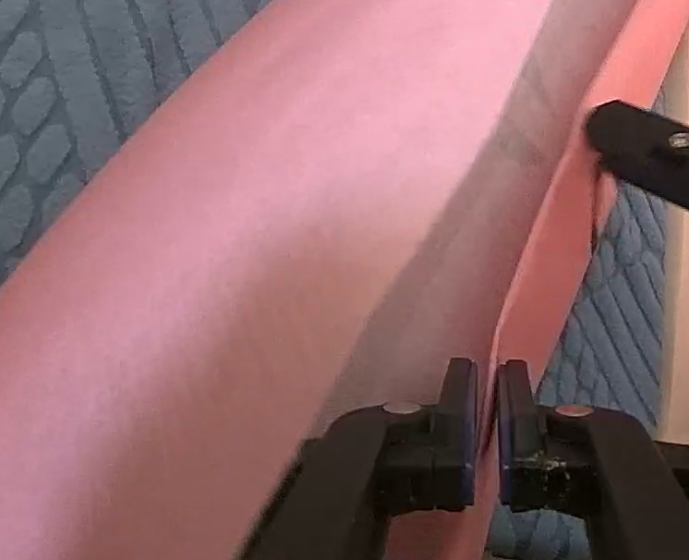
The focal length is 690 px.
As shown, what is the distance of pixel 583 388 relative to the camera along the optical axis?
0.722ft

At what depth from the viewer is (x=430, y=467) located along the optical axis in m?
0.097

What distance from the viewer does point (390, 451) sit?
10.1 cm

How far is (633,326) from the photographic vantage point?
24.2cm

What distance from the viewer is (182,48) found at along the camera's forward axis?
0.536ft

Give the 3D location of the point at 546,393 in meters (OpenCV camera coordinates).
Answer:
(0.063, 0.037, 0.209)

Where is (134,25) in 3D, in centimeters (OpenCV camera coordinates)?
(-5.4, -6.1, 15.7)

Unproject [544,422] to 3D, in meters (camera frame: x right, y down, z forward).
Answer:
(0.032, 0.024, 0.109)

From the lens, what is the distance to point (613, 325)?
0.236 metres

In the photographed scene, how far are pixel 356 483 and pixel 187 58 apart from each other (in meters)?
0.121

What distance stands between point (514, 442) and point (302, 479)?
39 mm

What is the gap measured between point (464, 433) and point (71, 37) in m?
0.123

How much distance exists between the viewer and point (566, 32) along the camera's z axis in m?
0.252

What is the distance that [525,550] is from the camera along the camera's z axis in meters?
0.193

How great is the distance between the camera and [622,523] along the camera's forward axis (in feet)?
0.223
